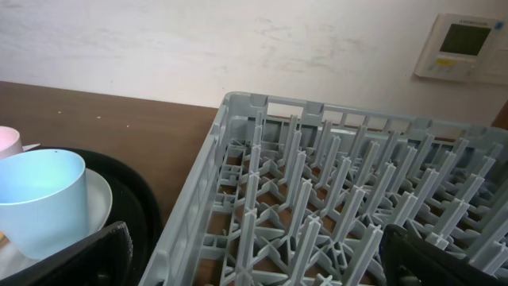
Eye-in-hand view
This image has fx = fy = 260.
Assuming the camera doesn't move, which way should the plate located at (14, 262) be pushed sideways so it sits in the horizontal centre of the image?
right
For avoiding the blue cup located at (43, 179), which lateral direction is correct for the gripper?
right
Will the fingertips go beyond the plate located at (14, 262) if the gripper is pushed forward 5.7 cm? Write 1 for yes and 0 for no.
0
